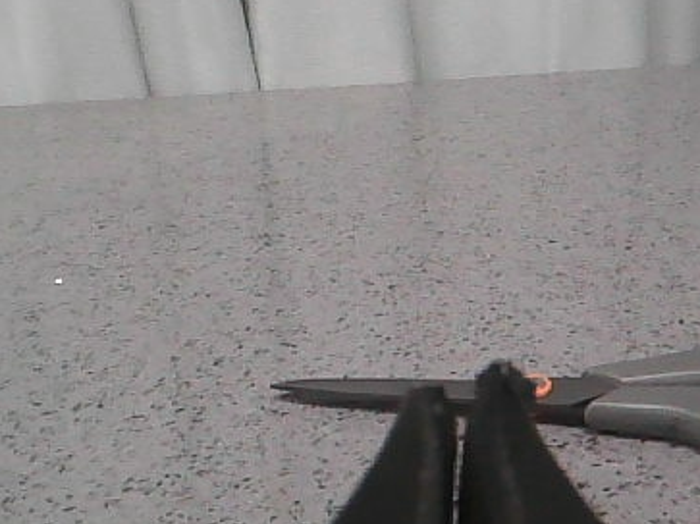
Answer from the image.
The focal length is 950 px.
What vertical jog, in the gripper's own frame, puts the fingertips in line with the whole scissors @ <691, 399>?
Down: 8.0 centimetres
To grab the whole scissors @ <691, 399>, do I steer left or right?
Right
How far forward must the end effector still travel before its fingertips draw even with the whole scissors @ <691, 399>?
About 13.4 centimetres
